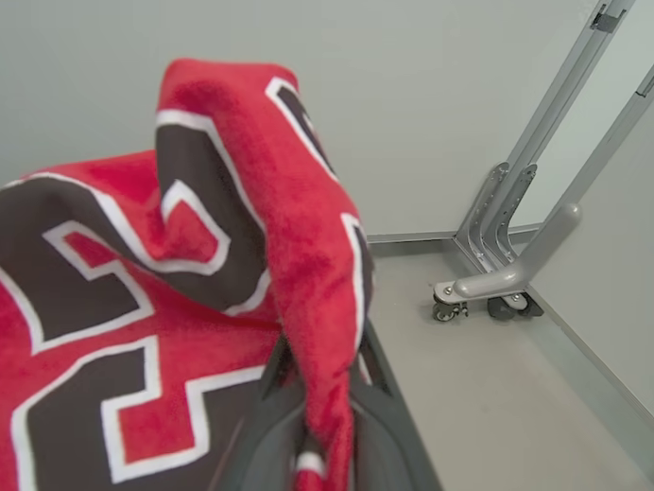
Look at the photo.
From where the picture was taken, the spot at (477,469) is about 22.3 in away.
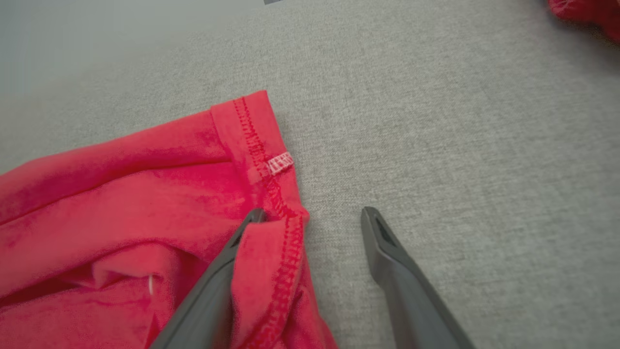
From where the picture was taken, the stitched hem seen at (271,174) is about 4.2 in away.
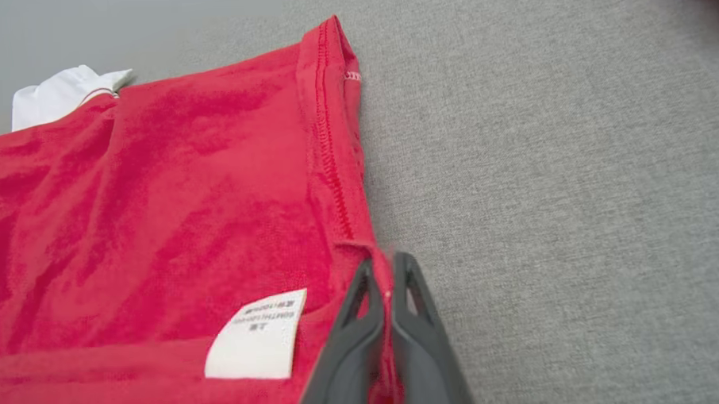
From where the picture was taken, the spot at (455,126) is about 7.6 in away.
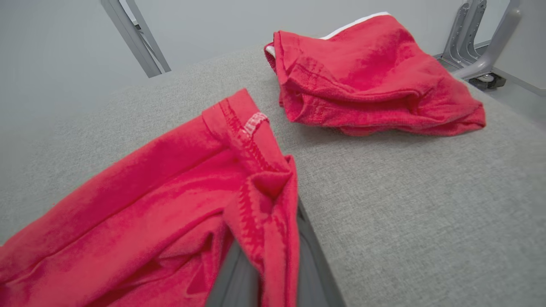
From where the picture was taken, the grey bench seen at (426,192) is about 5.0 in away.
